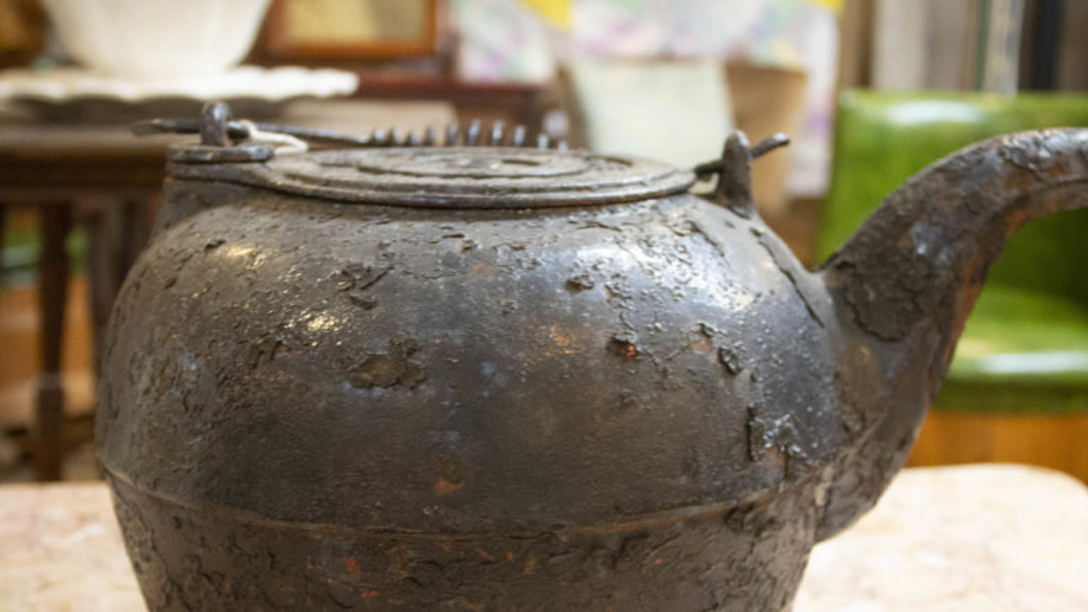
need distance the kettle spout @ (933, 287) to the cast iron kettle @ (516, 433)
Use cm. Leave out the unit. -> 15.6
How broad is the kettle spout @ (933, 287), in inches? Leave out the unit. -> 1.7
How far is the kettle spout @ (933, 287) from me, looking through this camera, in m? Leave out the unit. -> 0.619
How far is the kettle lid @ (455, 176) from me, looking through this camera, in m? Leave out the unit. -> 0.579
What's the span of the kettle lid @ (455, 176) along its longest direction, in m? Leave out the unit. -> 0.153
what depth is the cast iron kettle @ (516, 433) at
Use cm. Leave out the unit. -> 53.6
